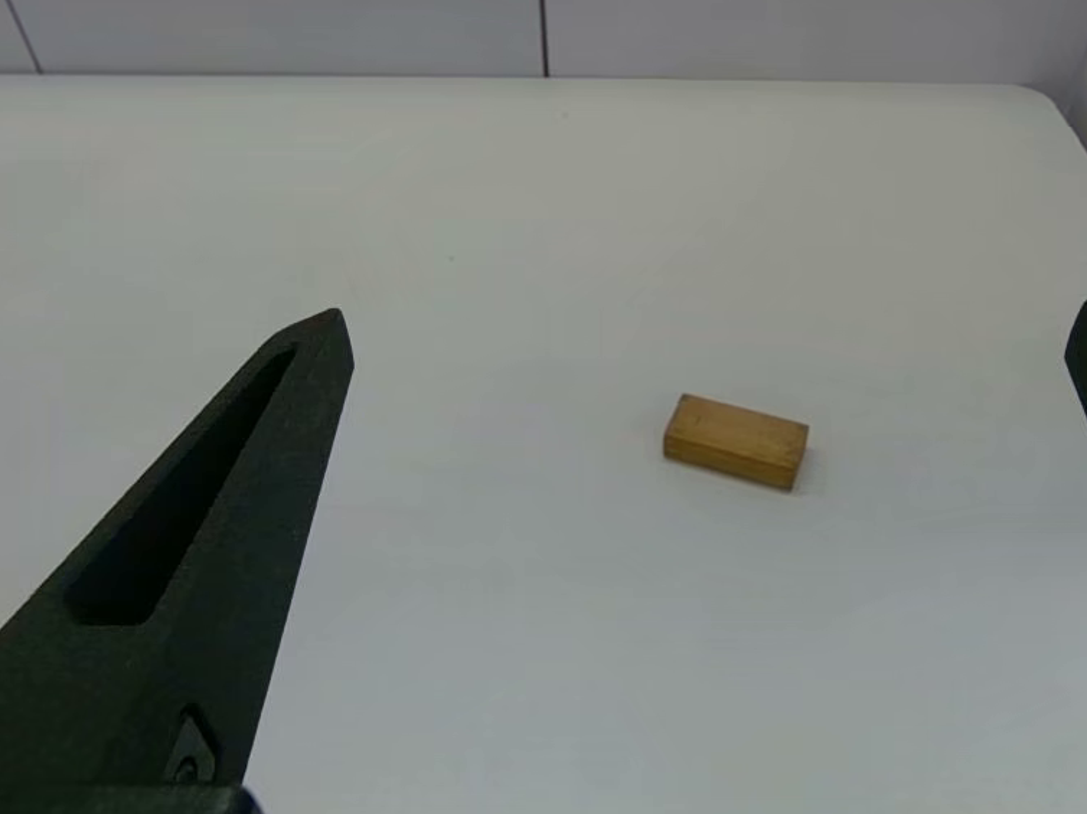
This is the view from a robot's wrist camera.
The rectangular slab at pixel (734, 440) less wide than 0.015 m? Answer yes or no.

No.

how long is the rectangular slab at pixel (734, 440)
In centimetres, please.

I'd say 5.5 cm.

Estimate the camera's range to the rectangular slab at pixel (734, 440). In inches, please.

The rectangular slab at pixel (734, 440) sits about 14.6 in away.

